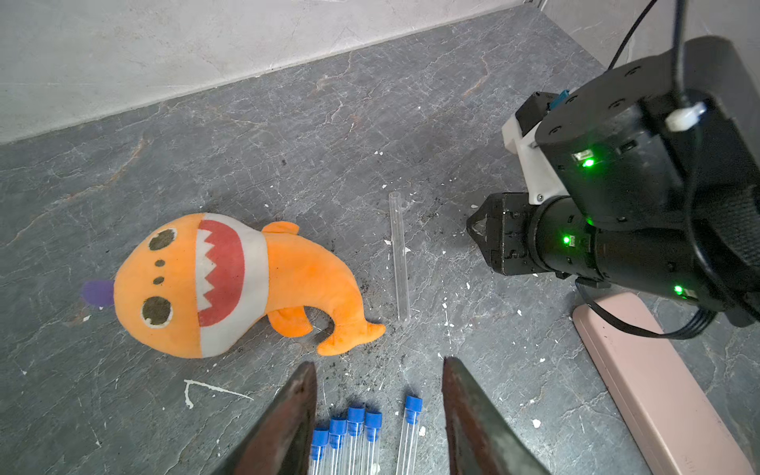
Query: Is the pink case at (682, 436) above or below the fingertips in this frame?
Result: below
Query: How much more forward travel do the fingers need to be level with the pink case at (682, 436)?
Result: 6.9 centimeters
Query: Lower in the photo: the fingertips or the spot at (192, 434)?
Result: the spot at (192, 434)
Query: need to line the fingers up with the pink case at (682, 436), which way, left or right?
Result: right
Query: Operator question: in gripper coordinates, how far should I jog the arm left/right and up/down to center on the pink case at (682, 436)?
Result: right: 26.8 centimeters; down: 17.4 centimeters
